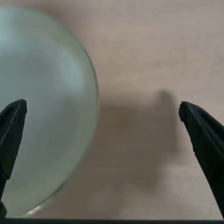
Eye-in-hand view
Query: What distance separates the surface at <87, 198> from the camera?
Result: 13.7cm.
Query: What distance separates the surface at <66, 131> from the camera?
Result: 15.1cm.
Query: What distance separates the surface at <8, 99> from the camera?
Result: 15.8cm.
